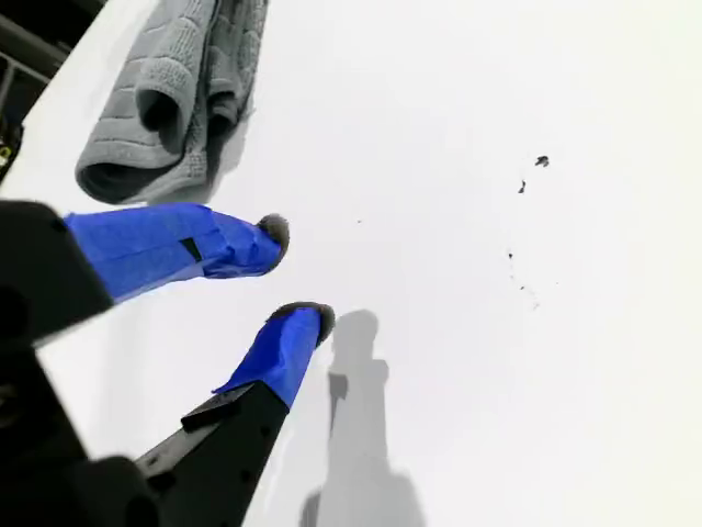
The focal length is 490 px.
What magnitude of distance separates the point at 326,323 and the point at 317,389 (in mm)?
23

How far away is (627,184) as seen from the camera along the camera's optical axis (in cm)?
12.1

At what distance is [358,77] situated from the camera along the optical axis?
0.701 feet

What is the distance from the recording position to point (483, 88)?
16.3cm

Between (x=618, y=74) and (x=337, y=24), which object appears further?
(x=337, y=24)

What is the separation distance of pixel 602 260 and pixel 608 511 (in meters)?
0.055

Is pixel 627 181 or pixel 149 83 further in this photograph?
pixel 149 83

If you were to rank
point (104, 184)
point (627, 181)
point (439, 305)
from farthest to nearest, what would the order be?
point (104, 184) > point (439, 305) > point (627, 181)

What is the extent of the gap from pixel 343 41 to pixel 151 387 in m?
0.189

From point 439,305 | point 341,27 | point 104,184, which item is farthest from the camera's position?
point 104,184

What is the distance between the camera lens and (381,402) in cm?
14.9

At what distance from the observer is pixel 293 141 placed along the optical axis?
232 millimetres

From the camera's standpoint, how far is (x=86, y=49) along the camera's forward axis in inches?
25.50

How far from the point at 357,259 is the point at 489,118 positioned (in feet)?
0.210

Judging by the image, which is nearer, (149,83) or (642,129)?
(642,129)

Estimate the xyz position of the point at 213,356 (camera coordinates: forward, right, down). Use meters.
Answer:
(0.216, -0.062, 0.041)

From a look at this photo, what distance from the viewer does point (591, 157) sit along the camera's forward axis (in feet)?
0.426

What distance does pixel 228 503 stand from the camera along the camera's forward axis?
8.0 cm

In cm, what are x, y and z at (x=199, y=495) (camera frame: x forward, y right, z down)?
(7.6, -2.4, 3.6)

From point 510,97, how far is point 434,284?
0.063 meters

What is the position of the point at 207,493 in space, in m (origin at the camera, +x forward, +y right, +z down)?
(0.078, -0.023, 0.036)

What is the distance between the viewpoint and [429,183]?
16.5cm

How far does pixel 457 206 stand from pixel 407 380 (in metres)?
0.055
